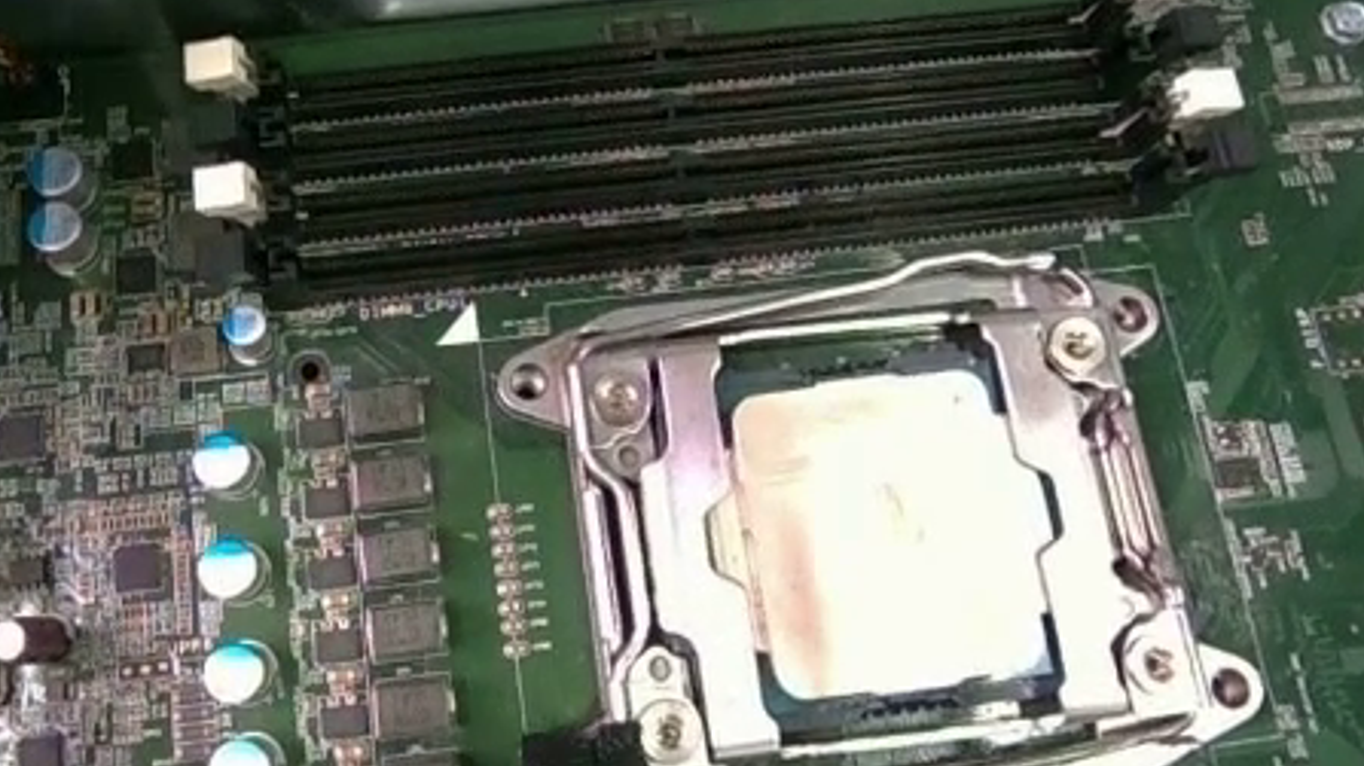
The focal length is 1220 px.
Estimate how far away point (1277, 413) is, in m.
0.185
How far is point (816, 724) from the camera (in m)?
0.165
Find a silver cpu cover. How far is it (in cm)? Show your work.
Location: (877, 553)
Endpoints: (594, 589), (1154, 498)
Size in the image = √((1154 − 594)² + (589 − 498)²) = 567 px
True size ≈ 8.2 cm
Distance = focal length × true size / size in the image = 1220 × 8.2 / 567 = 17.6 cm
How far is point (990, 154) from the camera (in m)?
0.192
